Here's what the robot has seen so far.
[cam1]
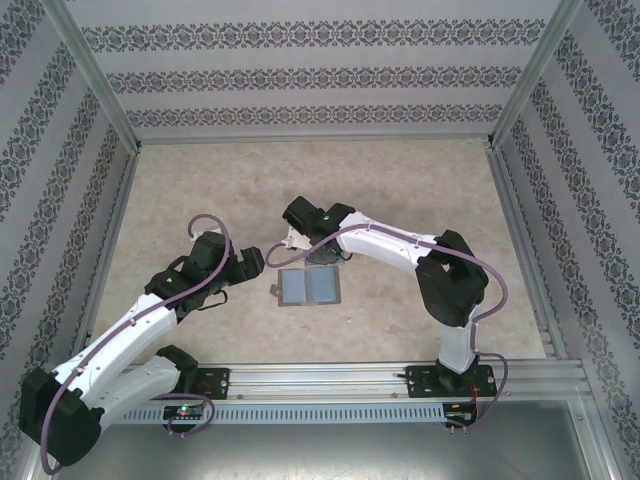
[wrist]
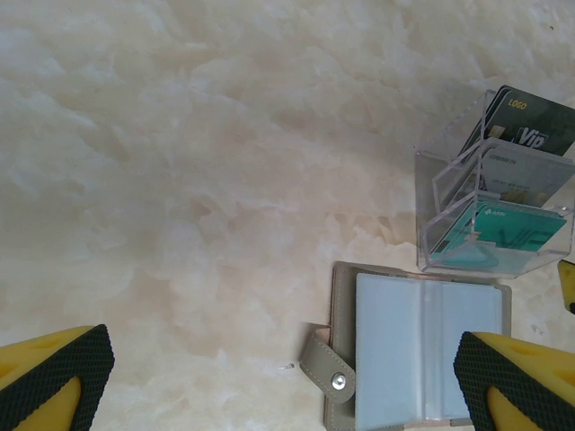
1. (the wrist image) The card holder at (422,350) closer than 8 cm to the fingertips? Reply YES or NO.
NO.
